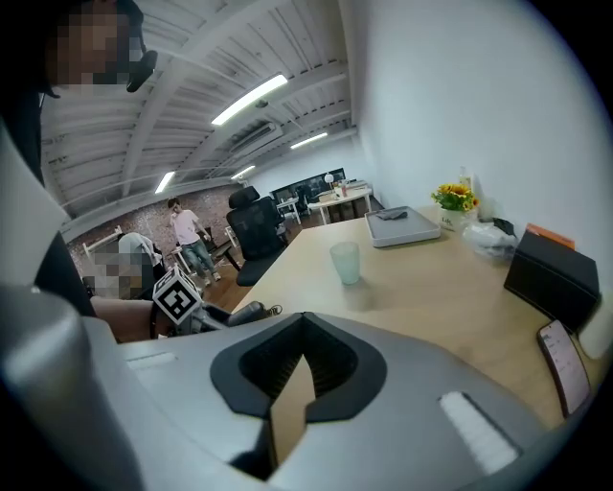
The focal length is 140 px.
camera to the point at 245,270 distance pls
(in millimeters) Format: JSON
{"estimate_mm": 1336}
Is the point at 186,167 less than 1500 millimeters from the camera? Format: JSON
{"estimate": false}
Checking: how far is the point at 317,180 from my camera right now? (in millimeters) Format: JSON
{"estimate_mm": 4911}
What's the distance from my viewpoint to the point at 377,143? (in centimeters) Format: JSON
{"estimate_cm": 208.1}
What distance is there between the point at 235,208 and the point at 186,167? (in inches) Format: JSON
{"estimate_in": 133.2}
